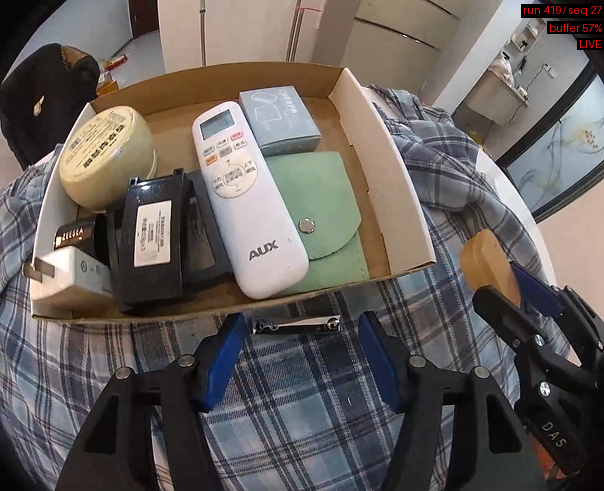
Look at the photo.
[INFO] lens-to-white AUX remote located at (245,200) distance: 12.4 cm
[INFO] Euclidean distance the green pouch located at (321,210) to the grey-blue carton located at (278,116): 7.7 cm
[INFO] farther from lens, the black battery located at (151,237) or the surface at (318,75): the surface at (318,75)
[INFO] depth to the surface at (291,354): 12.4 cm
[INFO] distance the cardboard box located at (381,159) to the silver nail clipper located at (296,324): 12.1 cm
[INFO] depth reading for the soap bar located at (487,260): 10.0 cm
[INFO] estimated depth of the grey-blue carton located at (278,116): 14.4 cm
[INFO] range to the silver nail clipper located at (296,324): 12.5 cm
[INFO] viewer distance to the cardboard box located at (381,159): 14.4 cm
